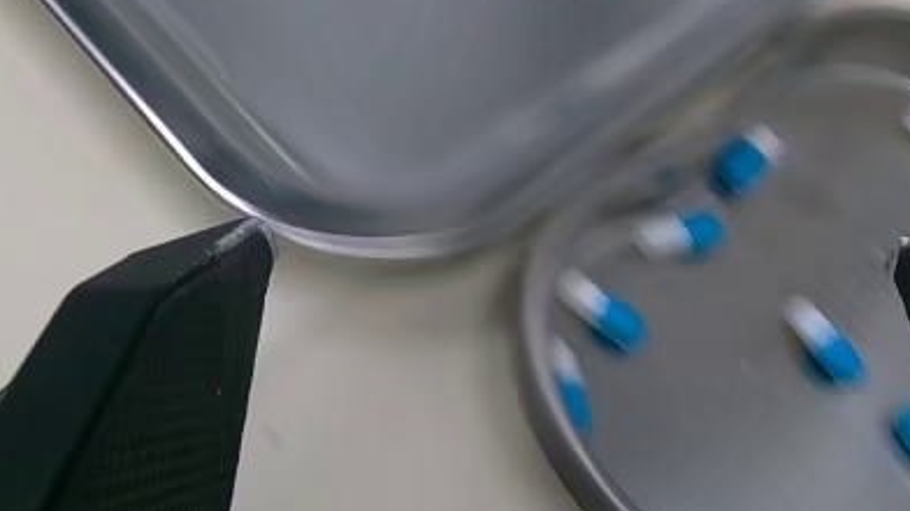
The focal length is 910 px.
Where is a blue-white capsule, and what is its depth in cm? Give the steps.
Position in the image: (618, 324)
Edge pixels: (558, 284), (643, 341)
Apparent span = sqrt((643 - 558)^2 + (341 - 284)^2) = 102 px
True span: about 2.2 cm
Distance from the camera = focal length * true span / apparent span = 910 * 2.2 / 102 = 19.6 cm
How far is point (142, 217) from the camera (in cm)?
19.0
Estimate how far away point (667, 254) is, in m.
0.211
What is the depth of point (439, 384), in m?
0.183
